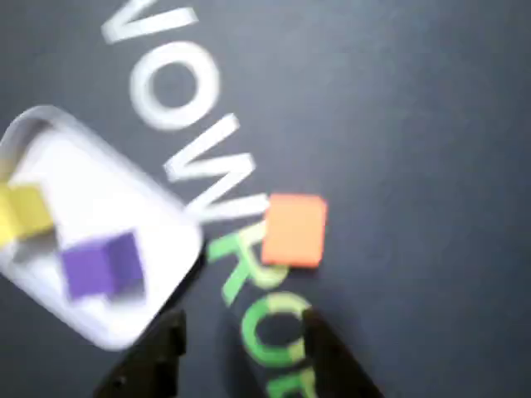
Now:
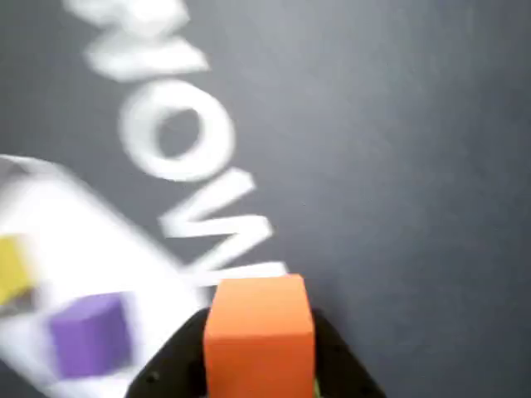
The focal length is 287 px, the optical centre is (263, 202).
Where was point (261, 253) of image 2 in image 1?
[247, 186]
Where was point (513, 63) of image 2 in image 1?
out of view
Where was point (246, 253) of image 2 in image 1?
[235, 188]
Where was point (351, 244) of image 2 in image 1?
[326, 176]
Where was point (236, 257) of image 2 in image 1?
[227, 192]
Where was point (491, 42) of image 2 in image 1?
out of view
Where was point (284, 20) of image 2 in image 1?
out of view
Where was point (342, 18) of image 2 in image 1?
out of view
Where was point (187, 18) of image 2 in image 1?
out of view
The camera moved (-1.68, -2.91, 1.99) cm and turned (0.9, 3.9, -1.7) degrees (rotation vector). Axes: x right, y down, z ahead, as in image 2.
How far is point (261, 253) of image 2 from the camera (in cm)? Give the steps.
Same point in image 1: (247, 186)
Lens distortion: small
With the camera's turn undone = (247, 186) rotated by (-0.9, -3.9, 1.7) degrees = (228, 190)
Shift in y = 190 - 253 = -63 px
Pixels from centre = 190 - 202 = -12 px
Depth = (focal length * move down - pixels from centre * move ahead) / shift = (287 * (-2.91) - (-12) * 1.99) / (-63) = (-835.17 - (-23.88)) / (-63) = -811.29 / (-63) = 12.9 cm
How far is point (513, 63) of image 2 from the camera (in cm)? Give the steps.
Same point in image 1: out of view, so can't triangulate
Estimated depth: about 11.6 cm
